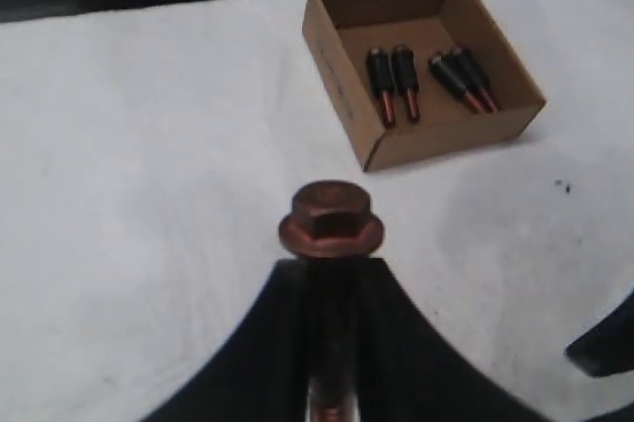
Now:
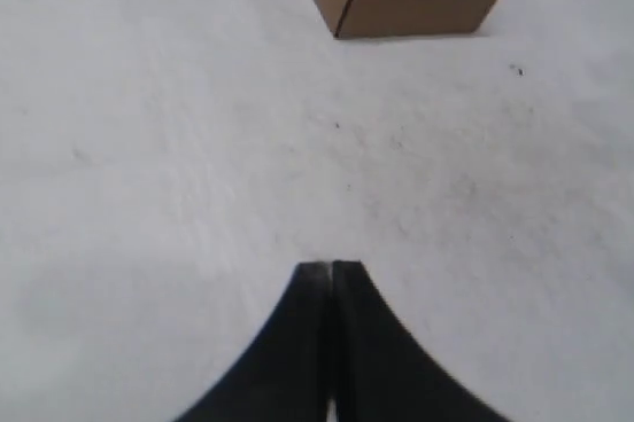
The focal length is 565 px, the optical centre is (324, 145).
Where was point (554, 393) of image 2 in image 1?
out of view
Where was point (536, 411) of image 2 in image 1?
out of view
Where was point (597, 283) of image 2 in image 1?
out of view
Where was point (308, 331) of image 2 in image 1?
on the gripper
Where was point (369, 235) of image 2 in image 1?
out of view
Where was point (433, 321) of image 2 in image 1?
out of view
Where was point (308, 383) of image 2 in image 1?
on the gripper
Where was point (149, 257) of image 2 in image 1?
out of view
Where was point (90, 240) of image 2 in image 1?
out of view
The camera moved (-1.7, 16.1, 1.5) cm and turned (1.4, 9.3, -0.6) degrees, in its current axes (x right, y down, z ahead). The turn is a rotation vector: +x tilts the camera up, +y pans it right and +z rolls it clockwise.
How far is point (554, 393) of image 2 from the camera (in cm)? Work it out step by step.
Same point in image 1: out of view, so can't triangulate
Depth ≈ 28.2 cm
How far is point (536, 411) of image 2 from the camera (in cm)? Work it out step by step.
Same point in image 1: out of view, so can't triangulate
Depth ≈ 27.4 cm
